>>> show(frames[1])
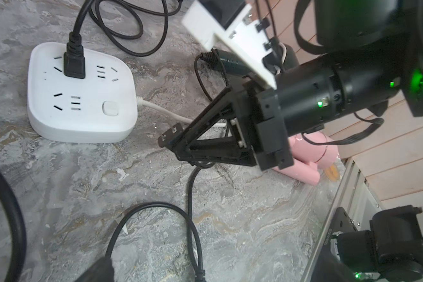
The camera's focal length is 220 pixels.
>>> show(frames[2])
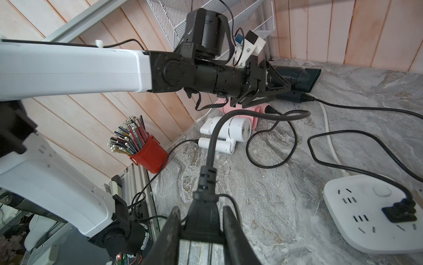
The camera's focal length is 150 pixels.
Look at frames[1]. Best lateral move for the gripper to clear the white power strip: right.
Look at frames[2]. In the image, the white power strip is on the right.
